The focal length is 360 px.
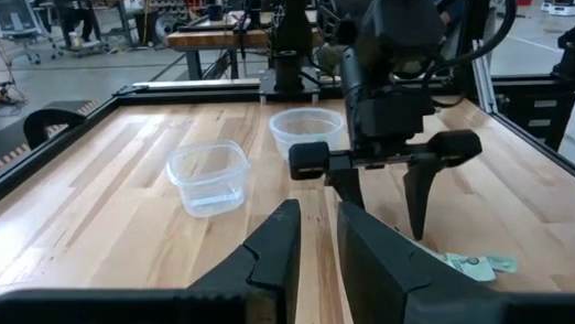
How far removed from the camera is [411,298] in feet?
0.21

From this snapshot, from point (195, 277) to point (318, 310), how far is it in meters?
0.12

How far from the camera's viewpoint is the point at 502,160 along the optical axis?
0.49 m

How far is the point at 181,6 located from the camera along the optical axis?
3670 millimetres

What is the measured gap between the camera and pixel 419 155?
13.63 inches

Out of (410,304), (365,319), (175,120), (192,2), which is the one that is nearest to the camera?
(410,304)

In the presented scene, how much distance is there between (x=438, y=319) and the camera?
5.5 centimetres

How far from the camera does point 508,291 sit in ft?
0.98

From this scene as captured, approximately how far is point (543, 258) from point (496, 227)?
0.05m

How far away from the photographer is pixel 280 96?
72.2 cm

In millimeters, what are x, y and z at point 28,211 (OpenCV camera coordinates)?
(-317, 60, 434)

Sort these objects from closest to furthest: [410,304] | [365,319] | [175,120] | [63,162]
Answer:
1. [410,304]
2. [365,319]
3. [63,162]
4. [175,120]

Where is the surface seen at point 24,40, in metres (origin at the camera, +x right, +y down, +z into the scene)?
(-2.864, -1.328, 3.855)

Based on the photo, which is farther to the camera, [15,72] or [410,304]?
[15,72]

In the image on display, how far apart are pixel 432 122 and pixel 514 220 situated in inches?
10.73

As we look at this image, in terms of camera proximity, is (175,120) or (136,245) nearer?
(136,245)

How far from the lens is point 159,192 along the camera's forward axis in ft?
1.50

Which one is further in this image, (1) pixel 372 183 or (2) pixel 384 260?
(1) pixel 372 183

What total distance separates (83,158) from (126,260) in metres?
0.28

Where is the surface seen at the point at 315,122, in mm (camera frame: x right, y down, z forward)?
(42, -59, 536)

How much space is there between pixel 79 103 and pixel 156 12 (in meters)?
1.56

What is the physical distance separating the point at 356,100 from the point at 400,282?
0.29 meters

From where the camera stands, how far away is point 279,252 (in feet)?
0.24
